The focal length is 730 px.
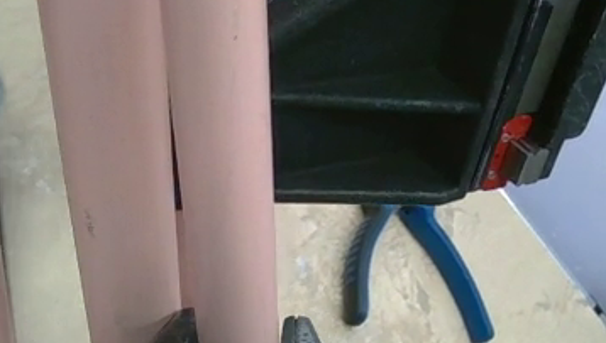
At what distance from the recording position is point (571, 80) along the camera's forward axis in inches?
6.30

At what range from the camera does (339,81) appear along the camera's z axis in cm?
15.5

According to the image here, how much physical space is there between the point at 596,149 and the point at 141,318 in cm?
56.9

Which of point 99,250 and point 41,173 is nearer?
point 99,250

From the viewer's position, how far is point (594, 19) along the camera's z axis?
15.2 centimetres

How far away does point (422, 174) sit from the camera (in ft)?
0.556

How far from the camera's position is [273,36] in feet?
0.468

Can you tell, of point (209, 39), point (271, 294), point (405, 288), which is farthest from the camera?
point (405, 288)

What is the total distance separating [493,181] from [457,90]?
27mm

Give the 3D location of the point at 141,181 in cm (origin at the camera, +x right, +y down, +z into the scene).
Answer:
(-2.7, 0.2, 12.1)

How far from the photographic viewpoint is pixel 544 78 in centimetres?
16.3

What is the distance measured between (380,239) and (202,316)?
398 millimetres

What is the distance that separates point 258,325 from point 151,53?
45 mm

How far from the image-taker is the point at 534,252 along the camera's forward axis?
1.976ft

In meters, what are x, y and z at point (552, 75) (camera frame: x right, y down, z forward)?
(0.055, -0.021, 0.164)

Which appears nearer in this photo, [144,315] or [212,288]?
[212,288]

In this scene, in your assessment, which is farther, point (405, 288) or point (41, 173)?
point (405, 288)

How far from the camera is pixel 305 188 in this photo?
16.1 centimetres

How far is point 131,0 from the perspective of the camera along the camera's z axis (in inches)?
4.28

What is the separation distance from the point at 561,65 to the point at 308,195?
6.2 centimetres

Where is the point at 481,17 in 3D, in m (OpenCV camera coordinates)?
(0.037, -0.032, 0.155)

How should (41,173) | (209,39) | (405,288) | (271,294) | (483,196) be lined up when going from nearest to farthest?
(209,39), (271,294), (41,173), (405,288), (483,196)

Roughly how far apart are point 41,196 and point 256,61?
306 millimetres
